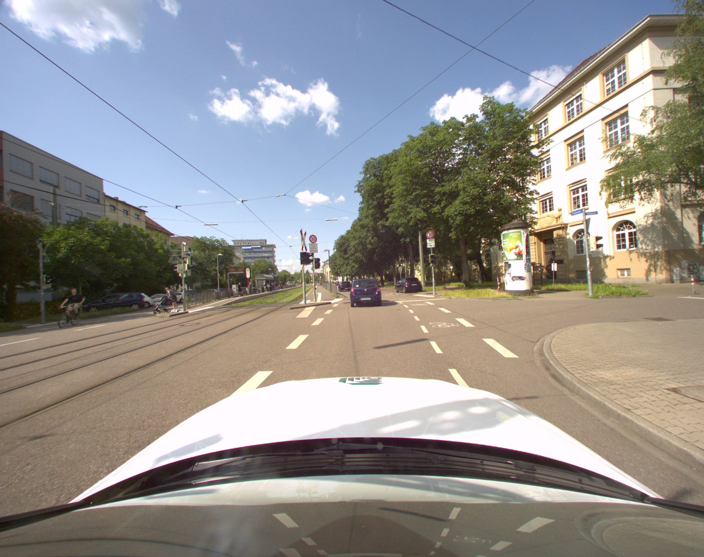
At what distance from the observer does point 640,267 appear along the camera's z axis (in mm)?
19451

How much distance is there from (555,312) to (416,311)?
5038mm

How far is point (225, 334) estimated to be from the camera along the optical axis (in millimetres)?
8093

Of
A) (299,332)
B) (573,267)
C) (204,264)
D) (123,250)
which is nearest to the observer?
(299,332)

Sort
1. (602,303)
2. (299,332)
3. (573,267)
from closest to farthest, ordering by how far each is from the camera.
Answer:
(299,332)
(602,303)
(573,267)

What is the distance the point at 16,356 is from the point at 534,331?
1352cm

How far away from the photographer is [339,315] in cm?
1118

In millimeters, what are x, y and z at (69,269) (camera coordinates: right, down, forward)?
(-20608, -516, 18876)

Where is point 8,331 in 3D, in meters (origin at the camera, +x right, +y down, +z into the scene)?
(-18.08, 2.77, 13.66)

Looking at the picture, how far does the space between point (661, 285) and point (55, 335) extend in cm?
3250

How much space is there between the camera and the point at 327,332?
7655mm

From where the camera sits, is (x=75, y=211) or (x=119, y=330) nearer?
(x=119, y=330)

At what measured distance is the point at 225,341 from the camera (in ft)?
22.9

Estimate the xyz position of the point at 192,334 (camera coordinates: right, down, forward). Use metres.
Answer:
(-5.15, 1.78, 8.28)

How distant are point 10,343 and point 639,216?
1372 inches

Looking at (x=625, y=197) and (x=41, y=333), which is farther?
(x=625, y=197)

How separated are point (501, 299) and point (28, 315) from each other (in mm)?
33367

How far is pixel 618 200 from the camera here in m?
20.7

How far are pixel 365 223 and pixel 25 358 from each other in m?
26.2

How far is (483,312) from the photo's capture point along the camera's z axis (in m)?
10.3

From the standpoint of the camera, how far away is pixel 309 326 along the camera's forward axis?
8.82 m

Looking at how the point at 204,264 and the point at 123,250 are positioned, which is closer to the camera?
the point at 123,250

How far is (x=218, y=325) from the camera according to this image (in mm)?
10055
